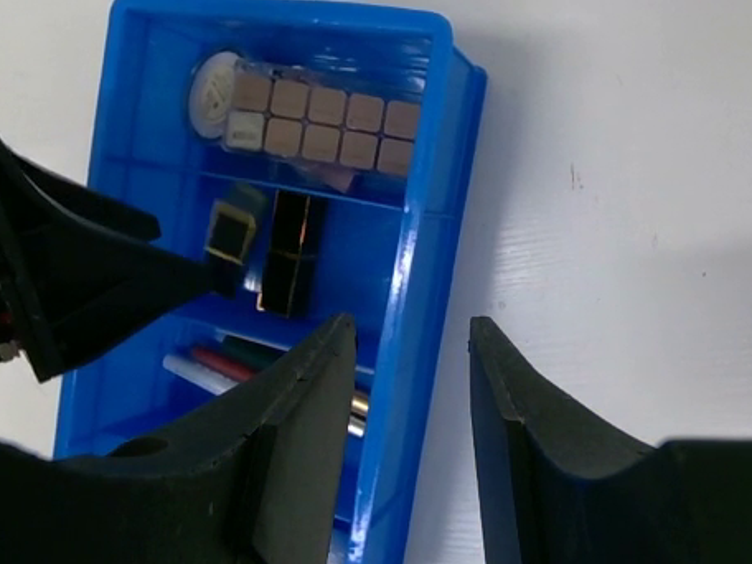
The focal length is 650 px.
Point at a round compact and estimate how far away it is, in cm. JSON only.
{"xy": [213, 81], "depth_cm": 38.5}
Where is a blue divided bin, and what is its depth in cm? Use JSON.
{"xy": [414, 221], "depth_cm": 29.6}
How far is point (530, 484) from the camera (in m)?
0.07
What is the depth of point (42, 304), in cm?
24.9
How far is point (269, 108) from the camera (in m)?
0.36
